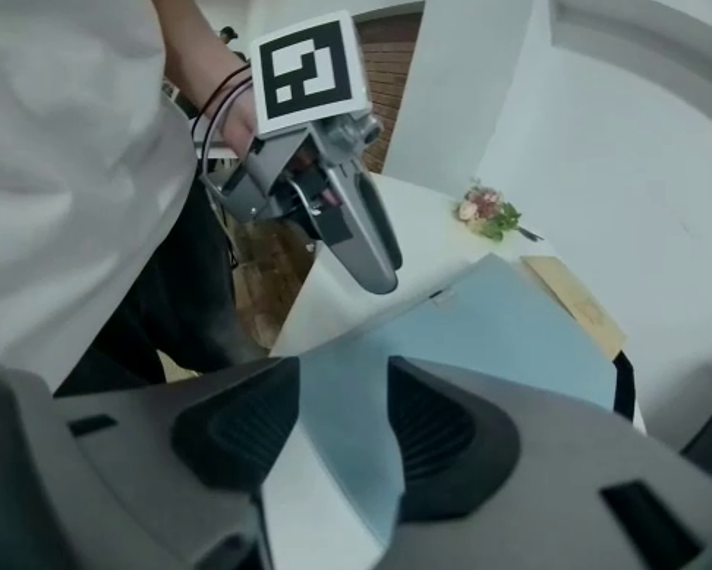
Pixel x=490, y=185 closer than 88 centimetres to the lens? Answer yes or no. yes
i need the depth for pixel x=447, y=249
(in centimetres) 39.2 centimetres
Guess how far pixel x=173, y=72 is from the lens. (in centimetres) 9.5 centimetres
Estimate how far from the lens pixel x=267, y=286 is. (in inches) 45.6 inches
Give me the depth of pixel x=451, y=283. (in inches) 9.4 inches
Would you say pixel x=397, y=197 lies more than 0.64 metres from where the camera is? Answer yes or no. no
